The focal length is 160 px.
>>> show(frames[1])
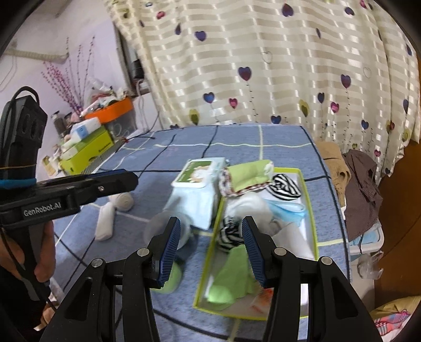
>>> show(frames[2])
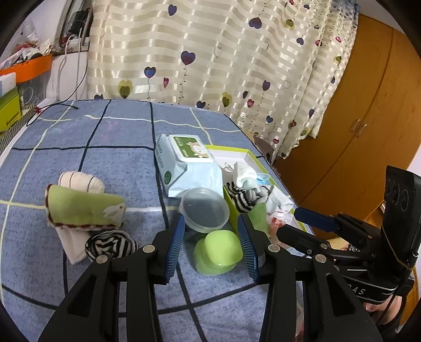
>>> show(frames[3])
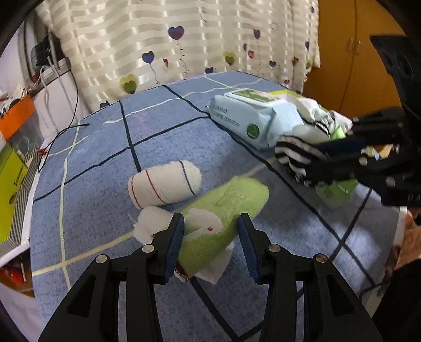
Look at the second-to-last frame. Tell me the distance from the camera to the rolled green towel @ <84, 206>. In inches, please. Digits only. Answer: 5.9
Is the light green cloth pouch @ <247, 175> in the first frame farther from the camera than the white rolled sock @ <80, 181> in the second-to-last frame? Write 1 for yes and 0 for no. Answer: 1
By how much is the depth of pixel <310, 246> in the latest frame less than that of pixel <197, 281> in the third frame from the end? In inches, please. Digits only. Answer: 2.3
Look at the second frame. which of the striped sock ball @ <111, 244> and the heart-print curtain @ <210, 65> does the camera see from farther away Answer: heart-print curtain
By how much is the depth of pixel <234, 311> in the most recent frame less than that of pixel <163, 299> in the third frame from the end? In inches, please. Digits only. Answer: 3.0
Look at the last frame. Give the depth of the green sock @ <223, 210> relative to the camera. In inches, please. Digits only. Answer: 5.0
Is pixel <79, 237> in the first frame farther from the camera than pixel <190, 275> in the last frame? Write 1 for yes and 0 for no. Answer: 1
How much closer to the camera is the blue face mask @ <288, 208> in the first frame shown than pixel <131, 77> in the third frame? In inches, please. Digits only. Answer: 7.4
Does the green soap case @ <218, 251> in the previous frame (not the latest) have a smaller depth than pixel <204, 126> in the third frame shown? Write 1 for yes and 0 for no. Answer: 1
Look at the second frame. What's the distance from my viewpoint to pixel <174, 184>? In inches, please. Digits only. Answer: 9.8
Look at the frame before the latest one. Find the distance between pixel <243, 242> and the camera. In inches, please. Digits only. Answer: 3.9
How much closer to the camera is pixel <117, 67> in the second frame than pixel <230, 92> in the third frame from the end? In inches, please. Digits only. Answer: 7.0
